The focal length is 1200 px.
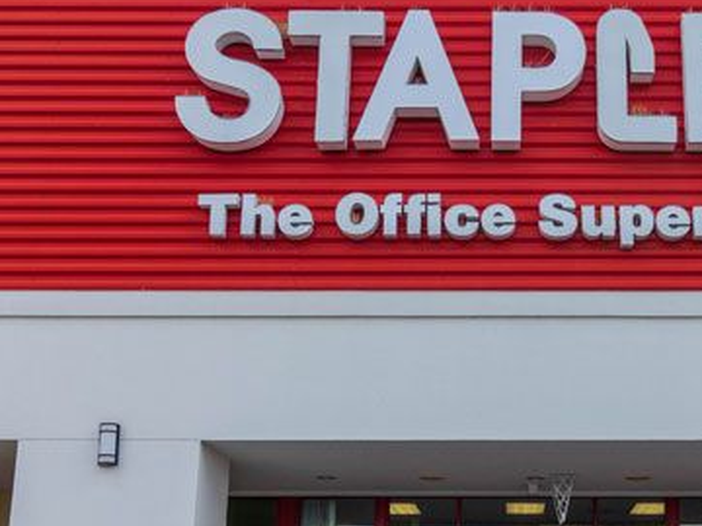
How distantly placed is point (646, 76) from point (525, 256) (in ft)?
7.88

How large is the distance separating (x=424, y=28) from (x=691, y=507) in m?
6.73

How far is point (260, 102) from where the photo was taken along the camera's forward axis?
1292 centimetres

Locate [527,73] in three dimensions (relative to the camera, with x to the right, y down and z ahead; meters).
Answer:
(1.90, -2.03, 12.74)

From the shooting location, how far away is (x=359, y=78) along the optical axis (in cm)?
1310

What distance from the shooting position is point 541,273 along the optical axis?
477 inches

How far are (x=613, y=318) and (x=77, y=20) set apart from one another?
6.70 metres

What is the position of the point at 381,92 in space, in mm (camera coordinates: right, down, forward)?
(344, -1800, 12786)

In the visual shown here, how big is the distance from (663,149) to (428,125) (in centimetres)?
252

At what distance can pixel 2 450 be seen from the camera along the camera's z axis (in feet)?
42.4

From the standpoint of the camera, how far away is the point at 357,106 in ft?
42.6

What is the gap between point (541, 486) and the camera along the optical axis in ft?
44.6

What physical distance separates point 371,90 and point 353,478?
14.6ft

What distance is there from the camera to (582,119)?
12.7m

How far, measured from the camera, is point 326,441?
12.0 m

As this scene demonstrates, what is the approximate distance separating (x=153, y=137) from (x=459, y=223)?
3402mm

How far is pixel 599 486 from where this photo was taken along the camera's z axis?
14.1m

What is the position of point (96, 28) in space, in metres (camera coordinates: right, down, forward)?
(-2.72, -2.55, 13.62)
